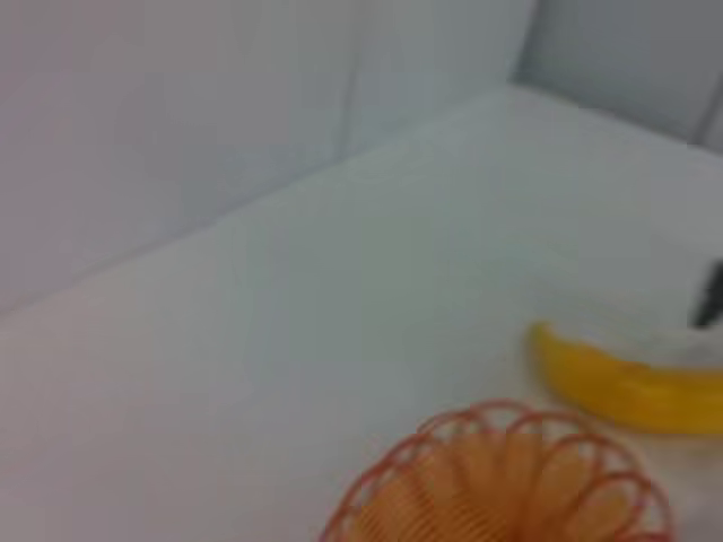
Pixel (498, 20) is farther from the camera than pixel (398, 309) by 27 centimetres.
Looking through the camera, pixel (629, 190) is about 69 centimetres away.
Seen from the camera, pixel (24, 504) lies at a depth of 33 centimetres.
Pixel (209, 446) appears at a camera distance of 37 centimetres.
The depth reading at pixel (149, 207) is 48 centimetres.
